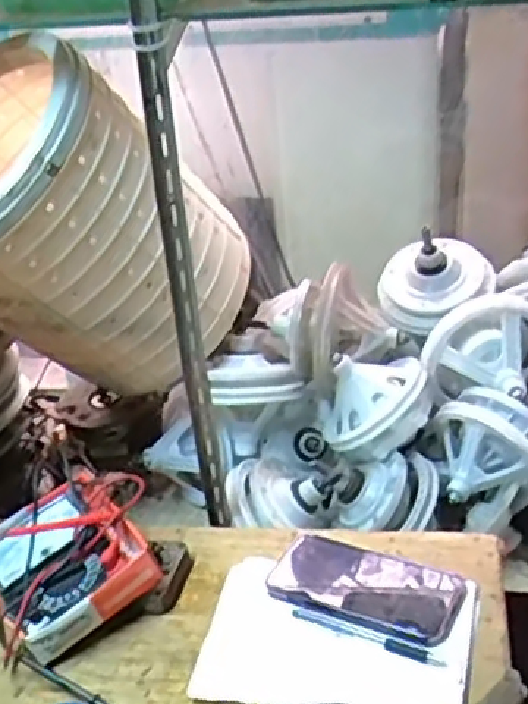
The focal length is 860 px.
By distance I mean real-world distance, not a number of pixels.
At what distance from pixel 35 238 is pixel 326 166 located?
634mm

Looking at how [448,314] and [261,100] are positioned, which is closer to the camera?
[448,314]

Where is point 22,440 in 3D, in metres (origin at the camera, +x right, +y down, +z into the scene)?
(-0.320, 0.118, 1.151)

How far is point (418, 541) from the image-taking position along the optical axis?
31.47 inches

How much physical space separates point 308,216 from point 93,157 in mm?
621

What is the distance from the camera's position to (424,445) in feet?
3.51

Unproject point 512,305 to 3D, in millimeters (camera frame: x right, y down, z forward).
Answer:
(301, -56, 1027)

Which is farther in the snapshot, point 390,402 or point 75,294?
point 390,402

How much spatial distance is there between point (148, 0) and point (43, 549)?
476 mm

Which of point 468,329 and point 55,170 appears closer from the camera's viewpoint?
point 55,170

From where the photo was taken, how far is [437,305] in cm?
106.4

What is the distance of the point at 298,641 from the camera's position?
2.340 ft

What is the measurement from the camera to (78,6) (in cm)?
74.7

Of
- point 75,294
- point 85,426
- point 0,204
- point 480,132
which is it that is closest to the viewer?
point 0,204

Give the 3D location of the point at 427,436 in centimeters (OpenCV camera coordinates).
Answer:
(20.5, 10.6, 106.3)

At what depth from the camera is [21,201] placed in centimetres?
80.7

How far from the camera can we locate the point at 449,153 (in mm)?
1287

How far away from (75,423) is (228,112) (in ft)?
1.46

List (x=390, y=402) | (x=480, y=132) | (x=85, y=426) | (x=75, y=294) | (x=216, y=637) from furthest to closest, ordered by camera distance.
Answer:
(x=480, y=132)
(x=85, y=426)
(x=390, y=402)
(x=75, y=294)
(x=216, y=637)

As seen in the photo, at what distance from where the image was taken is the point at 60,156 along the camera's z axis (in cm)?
81.3

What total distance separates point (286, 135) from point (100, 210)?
557 mm

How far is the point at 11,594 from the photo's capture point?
2.476ft

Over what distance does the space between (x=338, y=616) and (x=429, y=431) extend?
1.281ft
